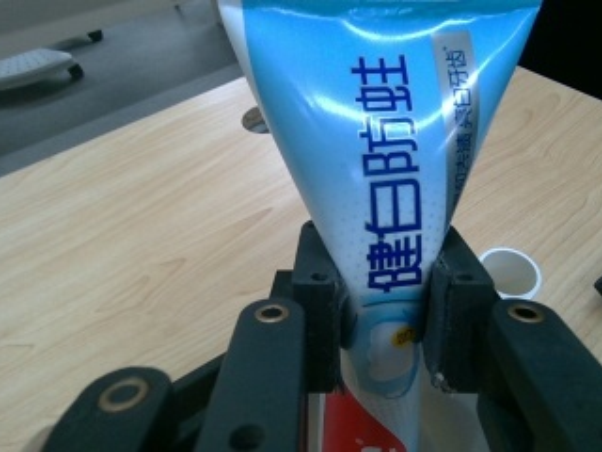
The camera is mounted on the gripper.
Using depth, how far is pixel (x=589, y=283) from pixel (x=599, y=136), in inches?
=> It comes to 6.4 inches.
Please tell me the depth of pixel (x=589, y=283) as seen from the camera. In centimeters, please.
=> Estimated at 24.0 centimeters.
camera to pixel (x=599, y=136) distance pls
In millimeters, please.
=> Around 329 millimeters.
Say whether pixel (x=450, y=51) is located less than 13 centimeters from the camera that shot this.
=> yes
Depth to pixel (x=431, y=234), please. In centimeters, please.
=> It's 8.1 centimeters away.
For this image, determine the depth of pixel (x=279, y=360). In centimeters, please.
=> Pixel (x=279, y=360) sits about 6.0 centimeters away.
